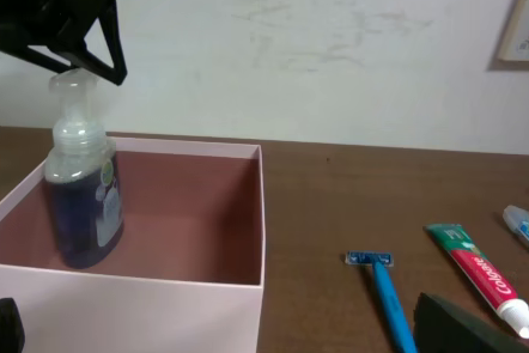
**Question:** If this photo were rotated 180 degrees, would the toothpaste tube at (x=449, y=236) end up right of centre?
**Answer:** No

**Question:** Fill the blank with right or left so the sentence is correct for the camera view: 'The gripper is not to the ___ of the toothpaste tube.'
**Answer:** Right

